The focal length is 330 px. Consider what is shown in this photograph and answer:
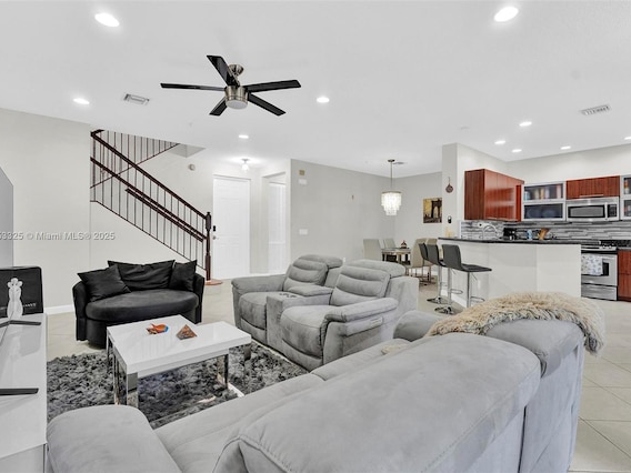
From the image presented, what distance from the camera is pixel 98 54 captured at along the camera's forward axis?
9.70ft

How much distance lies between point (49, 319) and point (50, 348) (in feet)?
4.25

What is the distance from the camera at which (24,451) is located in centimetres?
89

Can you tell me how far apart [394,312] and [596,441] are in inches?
53.5

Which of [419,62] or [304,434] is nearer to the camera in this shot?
[304,434]

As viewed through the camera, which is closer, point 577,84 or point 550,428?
point 550,428

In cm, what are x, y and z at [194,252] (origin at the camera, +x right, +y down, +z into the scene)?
(-256, 35, 719)

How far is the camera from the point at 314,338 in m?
2.49

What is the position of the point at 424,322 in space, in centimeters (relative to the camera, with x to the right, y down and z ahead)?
(65, 51, 193)

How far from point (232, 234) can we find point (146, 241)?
1914mm

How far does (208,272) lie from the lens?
6.40 meters

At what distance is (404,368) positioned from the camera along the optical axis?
717 millimetres

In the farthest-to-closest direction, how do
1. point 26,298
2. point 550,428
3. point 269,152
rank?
point 269,152 → point 26,298 → point 550,428

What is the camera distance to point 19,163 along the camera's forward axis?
437 cm

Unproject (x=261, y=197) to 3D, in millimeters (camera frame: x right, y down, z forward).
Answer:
(-1262, -932, 7910)

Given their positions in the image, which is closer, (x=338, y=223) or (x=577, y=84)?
(x=577, y=84)

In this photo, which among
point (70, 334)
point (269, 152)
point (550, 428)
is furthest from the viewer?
point (269, 152)

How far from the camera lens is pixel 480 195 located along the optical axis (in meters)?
5.43

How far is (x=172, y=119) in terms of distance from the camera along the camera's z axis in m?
4.63

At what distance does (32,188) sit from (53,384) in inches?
124

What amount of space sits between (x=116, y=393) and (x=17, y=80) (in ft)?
11.1

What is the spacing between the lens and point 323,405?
57 cm

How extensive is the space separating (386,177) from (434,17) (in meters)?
6.95
